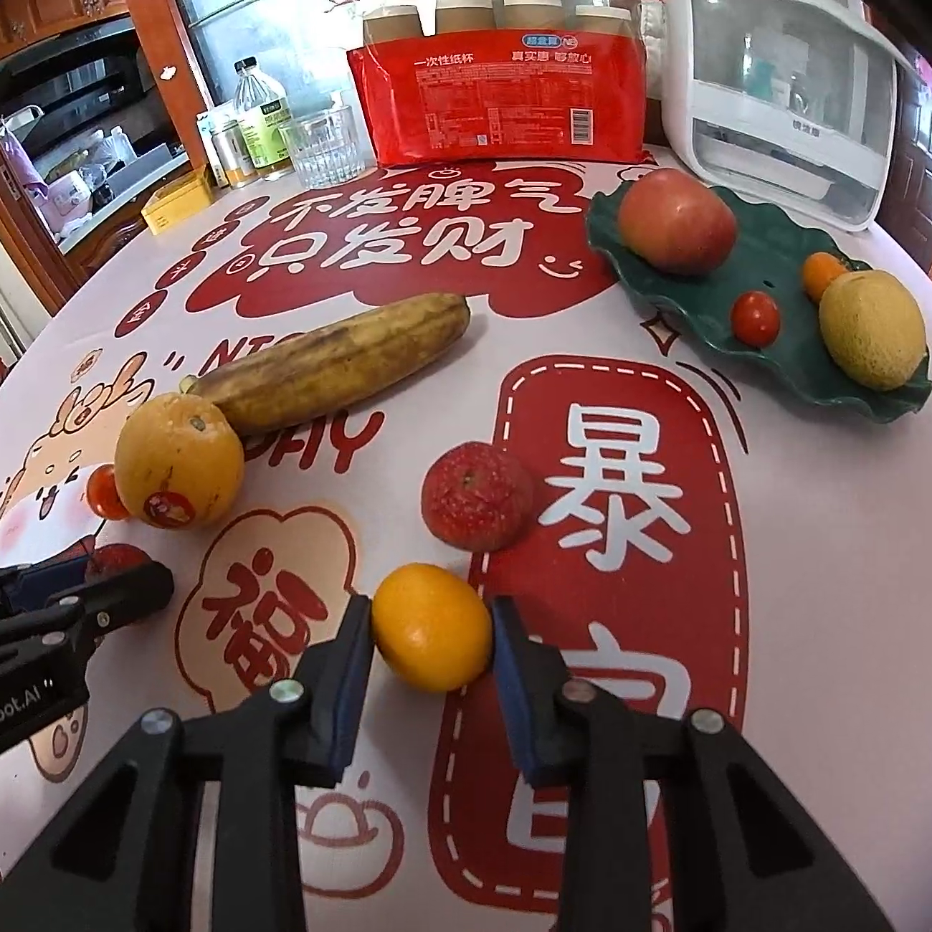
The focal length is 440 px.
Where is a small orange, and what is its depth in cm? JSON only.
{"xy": [430, 626], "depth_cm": 10.4}
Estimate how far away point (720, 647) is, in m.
0.11
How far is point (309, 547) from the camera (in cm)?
15.4
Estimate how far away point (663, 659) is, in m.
0.11
